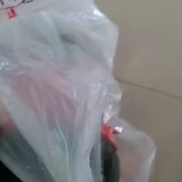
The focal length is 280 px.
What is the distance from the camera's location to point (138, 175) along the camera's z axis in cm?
11.1

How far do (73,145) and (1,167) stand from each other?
0.027 m

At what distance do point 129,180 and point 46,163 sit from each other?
0.125 ft

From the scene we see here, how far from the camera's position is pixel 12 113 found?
0.317ft

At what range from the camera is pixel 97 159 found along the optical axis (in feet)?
0.311

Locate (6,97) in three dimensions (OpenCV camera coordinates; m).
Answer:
(-0.031, 0.003, 0.100)

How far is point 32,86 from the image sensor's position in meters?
0.103

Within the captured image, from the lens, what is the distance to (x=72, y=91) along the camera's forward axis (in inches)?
4.12

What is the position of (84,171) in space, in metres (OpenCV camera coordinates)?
(-0.002, 0.026, 0.088)

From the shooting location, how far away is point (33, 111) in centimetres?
9.7

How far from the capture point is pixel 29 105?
98mm

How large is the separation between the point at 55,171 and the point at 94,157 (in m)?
0.015

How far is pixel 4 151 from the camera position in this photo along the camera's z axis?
0.305 feet

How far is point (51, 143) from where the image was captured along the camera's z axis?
0.090 m

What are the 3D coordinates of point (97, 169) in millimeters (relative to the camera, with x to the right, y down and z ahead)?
(2, 27, 93)
